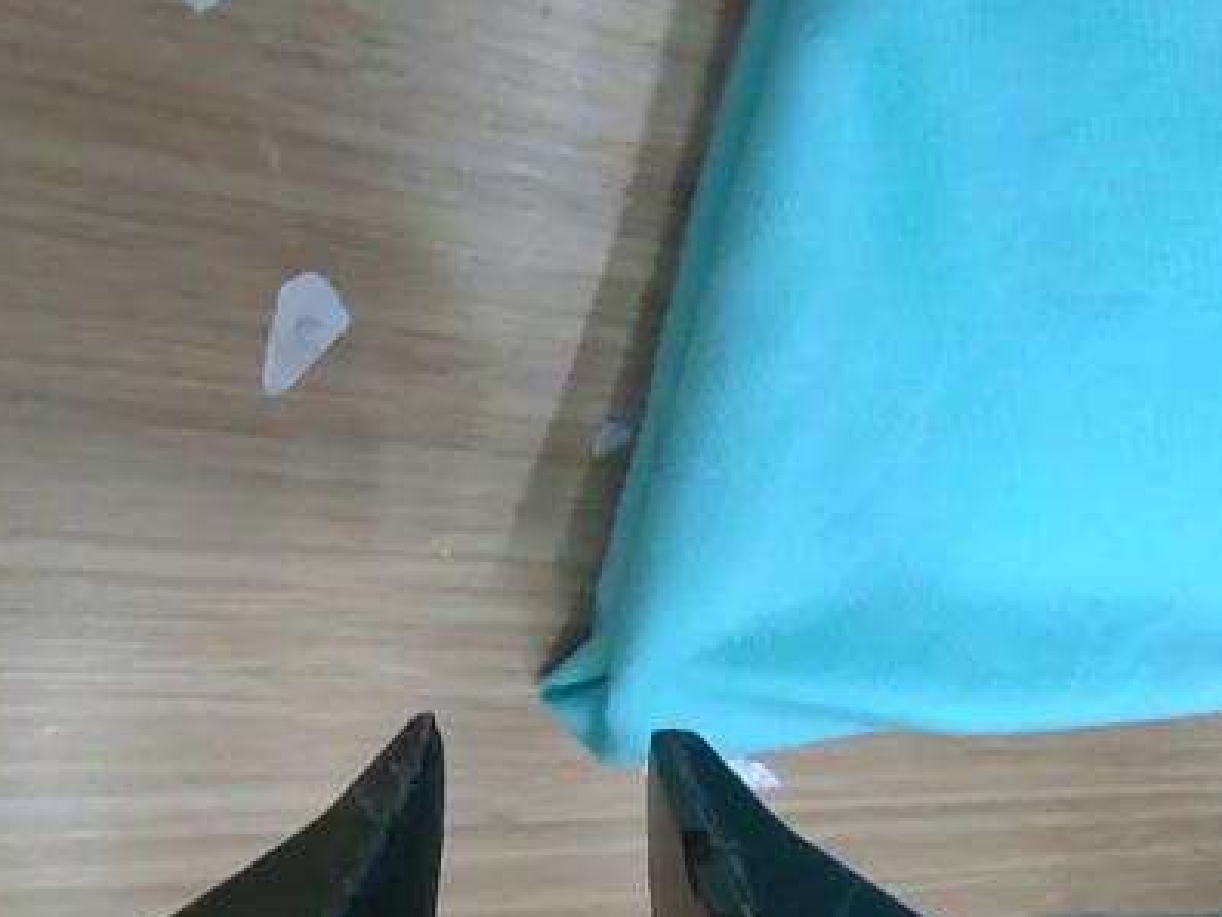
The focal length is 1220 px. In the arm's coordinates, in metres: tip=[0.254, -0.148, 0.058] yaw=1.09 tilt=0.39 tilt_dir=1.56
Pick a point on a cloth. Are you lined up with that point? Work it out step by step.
Cloth: at (1109, 378)
Where the gripper would land: (463, 557)
Gap right in the picture ≈ 0.094 m
Gap up in the picture ≈ 0.020 m
Picture right, in the arm's axes = (cos(yaw), sin(yaw)) = (cos(1.09), sin(1.09)) = (0.462, 0.887)
Picture up, in the arm's axes = (-sin(yaw), cos(yaw)) = (-0.887, 0.462)
Move = gap right · picture right + gap up · picture up = 0.094 · (0.462, 0.887) + 0.020 · (-0.887, 0.462) = (0.026, 0.093) m
Target = tip + move = (0.254, -0.148) + (0.026, 0.093) = (0.280, -0.055) m
Distance to move = √(0.026² + 0.093²) = 0.097 m
Lined up (within 0.02 m)? 0.097 ≥ 0.02, so no
